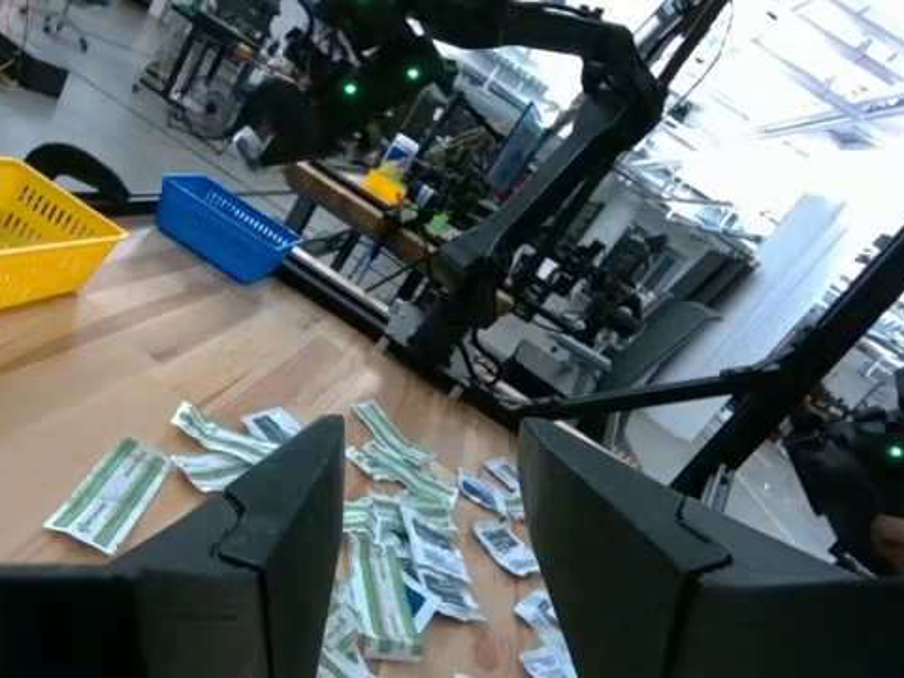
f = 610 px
gripper tip distance to the pale green-striped strip packet at (98, 515)	25.1cm
